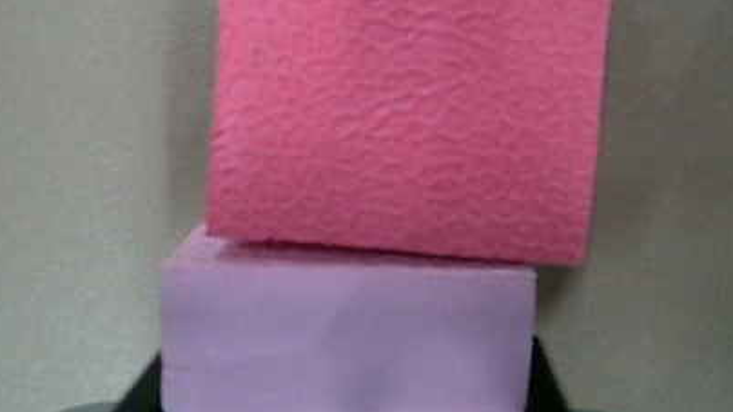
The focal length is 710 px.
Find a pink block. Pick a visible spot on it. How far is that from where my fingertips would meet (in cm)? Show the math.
Where the fingertips would meet: at (355, 386), depth ≈ 16.4 cm
Pink block: at (416, 2), depth ≈ 10.5 cm
Ahead = object depth - fingertip depth = 10.5 - 16.4 = -5.9 cm
Right of the fingertips ≈ 1.3 cm
Down from the fingertips ≈ -8.0 cm
Total distance = √(ahead² + right² + down²) = √((-5.9)² + 1.3² + (-8.0)²) = 10.0 cm
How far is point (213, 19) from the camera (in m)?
0.161
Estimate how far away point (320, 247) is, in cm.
11.8
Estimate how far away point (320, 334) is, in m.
0.117
